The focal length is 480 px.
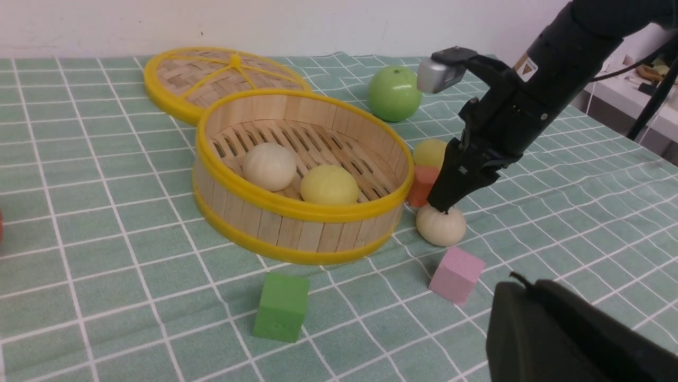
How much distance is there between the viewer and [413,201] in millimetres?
547

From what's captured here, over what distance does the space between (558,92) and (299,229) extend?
24.4 cm

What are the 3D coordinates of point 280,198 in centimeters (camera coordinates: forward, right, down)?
(39.9, -5.1, 0.1)

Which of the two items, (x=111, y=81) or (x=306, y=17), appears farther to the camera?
(x=306, y=17)

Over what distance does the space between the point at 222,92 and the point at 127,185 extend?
203mm

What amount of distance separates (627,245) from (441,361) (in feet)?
1.139

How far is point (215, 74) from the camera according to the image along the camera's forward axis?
2.118ft

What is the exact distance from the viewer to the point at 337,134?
1.920 ft

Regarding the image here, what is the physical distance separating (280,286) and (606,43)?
0.312m

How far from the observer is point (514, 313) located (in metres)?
0.099

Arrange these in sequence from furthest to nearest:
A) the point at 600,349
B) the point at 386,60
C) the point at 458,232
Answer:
the point at 386,60 > the point at 458,232 > the point at 600,349

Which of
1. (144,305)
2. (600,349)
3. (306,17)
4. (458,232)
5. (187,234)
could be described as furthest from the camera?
(306,17)

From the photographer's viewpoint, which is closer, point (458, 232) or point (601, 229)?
point (458, 232)

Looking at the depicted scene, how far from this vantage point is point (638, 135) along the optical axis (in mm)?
1017

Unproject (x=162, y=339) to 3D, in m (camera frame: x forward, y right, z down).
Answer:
(0.343, -0.127, 0.102)

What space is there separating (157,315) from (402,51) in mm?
760

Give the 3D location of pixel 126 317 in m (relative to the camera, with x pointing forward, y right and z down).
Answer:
(0.351, -0.157, 0.088)

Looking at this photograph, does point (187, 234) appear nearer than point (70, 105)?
Yes

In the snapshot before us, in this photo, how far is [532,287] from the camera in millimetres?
109

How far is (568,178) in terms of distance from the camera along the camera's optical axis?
706mm

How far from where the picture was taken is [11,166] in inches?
17.55

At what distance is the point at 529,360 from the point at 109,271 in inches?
14.38

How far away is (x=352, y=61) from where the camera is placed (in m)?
0.879
